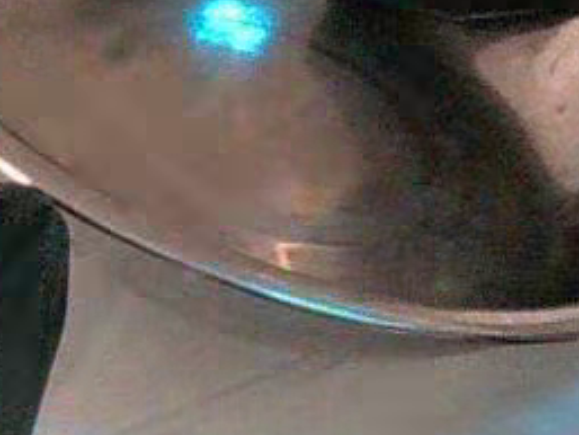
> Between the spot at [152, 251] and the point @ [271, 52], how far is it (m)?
0.117m
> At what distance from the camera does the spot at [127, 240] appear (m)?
0.115m
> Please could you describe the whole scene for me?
A close-up view shows part of a large, shiny, brownish object with a curved rim, possibly glass or metal, resting over a pale grey surface. There is a bright cyan glow near the top and a broad dark area on the right side of the object. A dark shape sits at the left edge, and a pinkish-beige patch is visible at the upper right.
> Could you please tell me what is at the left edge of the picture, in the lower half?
It is a dark, nearly black shape with a rounded upper corner, though I can't tell exactly what it belongs to.
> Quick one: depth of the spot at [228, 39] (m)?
0.219m
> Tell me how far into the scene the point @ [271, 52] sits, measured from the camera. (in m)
0.222m
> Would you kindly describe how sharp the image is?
Blurry and grainy, with little fine detail.
